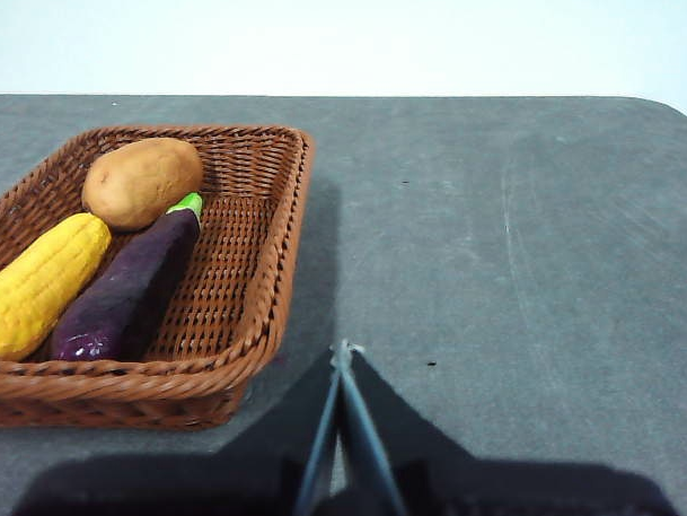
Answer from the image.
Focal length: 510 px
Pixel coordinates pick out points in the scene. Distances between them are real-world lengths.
The point at 263,288 to the point at 285,130, how far?

about 214 mm

Estimate depth: the point at 426,373.

about 288 mm

closer one? the point at 581,407 / the point at 29,59

the point at 581,407

What is the distance between the camera and the point at 285,130?

about 422 mm

What is the depth value of the point at 399,215?

about 439 mm

How far apart, point to point, are the point at 29,59 and the point at 426,373?

about 717 mm

is the point at 615,215 closer than 800 mm to the camera
Write 1 for yes and 0 for no.

1

